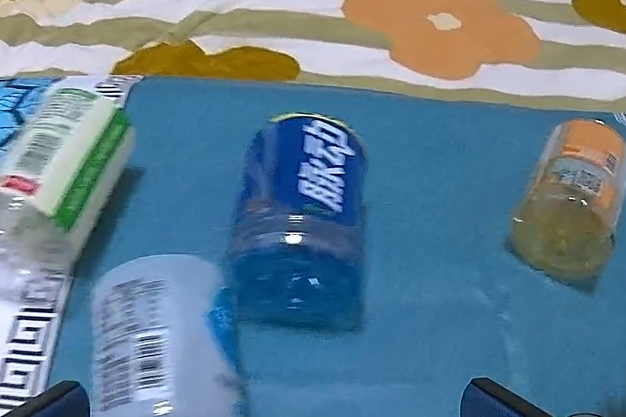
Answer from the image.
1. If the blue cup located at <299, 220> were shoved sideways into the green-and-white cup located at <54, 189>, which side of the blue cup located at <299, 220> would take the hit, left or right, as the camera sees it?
left
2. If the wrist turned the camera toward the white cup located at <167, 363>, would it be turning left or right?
left
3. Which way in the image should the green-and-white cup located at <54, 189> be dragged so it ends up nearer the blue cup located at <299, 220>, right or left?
right
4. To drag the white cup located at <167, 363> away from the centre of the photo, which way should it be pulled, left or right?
left
